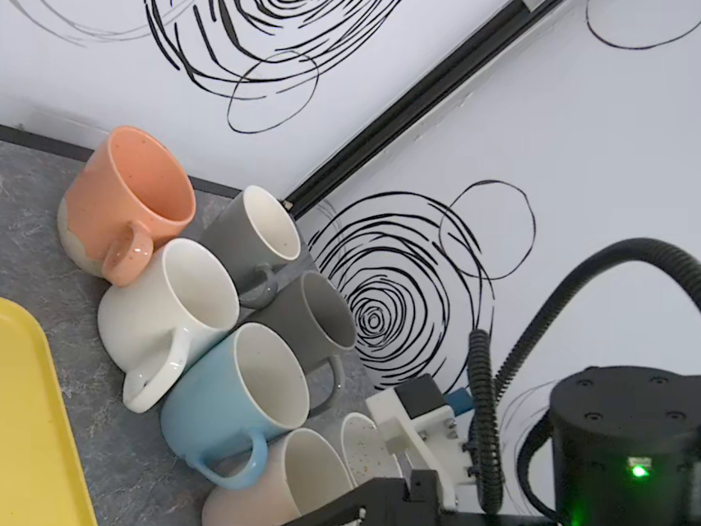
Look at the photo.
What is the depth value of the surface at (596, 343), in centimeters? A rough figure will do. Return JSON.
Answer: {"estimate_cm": 74}
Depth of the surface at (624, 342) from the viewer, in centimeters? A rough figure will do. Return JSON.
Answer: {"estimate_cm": 73}
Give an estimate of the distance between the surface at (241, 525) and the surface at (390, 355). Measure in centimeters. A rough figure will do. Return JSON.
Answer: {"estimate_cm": 50}
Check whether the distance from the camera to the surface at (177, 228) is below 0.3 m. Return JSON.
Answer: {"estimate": false}
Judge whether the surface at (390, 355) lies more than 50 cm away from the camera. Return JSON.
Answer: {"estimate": true}
